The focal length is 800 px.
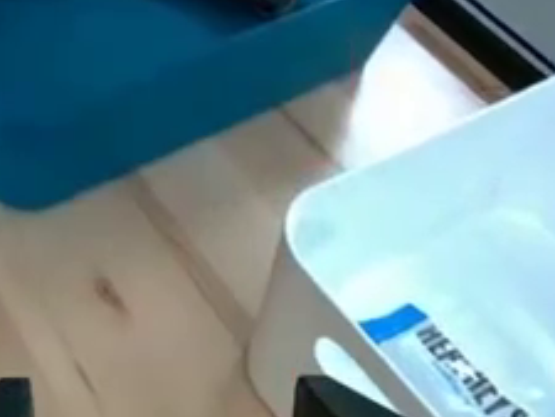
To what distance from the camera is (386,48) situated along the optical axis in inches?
19.12

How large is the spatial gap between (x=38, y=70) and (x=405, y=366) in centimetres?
22.6

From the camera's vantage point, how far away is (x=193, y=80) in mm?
344

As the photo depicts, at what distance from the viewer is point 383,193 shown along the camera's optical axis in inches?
12.33

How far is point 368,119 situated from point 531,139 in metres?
0.09

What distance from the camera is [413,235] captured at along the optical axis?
367mm

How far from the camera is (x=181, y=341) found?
31.7cm

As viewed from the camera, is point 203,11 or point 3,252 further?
point 203,11

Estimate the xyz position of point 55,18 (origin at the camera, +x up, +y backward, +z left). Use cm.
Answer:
(10.2, -42.5, 11.9)

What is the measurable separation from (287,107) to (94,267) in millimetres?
148

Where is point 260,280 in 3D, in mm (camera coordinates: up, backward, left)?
(-31, -348, 9)

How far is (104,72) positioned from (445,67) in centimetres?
19.6

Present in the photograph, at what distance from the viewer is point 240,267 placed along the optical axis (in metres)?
0.35

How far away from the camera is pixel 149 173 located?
0.37 m

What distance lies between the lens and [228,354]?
0.32 meters

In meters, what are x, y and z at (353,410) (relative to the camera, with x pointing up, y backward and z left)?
(-0.024, -0.097, -0.009)

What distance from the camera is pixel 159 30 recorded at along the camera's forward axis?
1.445 feet

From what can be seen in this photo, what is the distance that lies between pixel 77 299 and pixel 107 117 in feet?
0.24

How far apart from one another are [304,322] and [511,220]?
176mm

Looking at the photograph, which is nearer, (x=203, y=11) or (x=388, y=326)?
(x=388, y=326)
